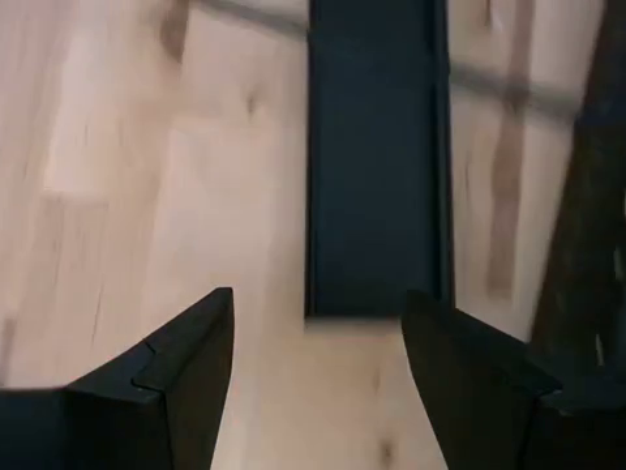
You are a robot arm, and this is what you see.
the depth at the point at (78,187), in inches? I'd estimate 5.9 inches.
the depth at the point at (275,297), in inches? I'd estimate 6.0 inches.
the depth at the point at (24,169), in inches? I'd estimate 5.9 inches.
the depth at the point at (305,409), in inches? I'd estimate 5.8 inches.
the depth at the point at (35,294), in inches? I'd estimate 5.7 inches.
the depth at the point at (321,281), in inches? I'd estimate 6.0 inches.
